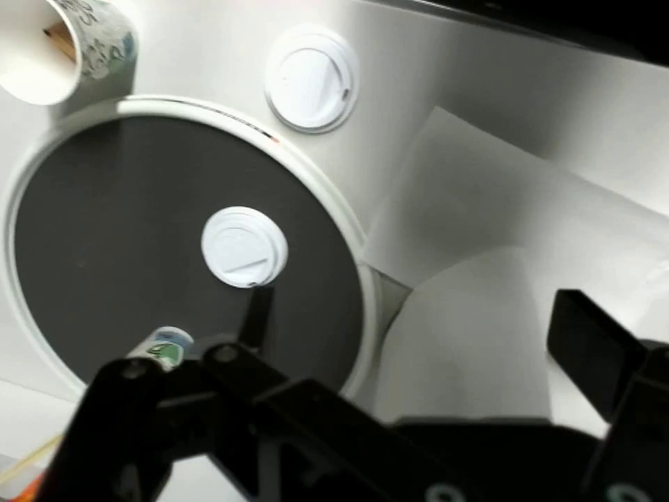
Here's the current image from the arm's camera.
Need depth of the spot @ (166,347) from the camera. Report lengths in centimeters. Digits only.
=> 55.4
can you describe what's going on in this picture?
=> a black gripper reaches in from the bottom over a pale surface with a big dark circle that has a white rim. there are white plastic lids around, a patterned paper cup in the top left corner and some white sheets on the right. a small white cylinder with green and blue markings is near the gripper.
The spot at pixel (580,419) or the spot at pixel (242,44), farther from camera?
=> spot at pixel (580,419)
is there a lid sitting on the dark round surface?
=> yes, a white lid is sitting on it.
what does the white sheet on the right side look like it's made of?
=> thin paper
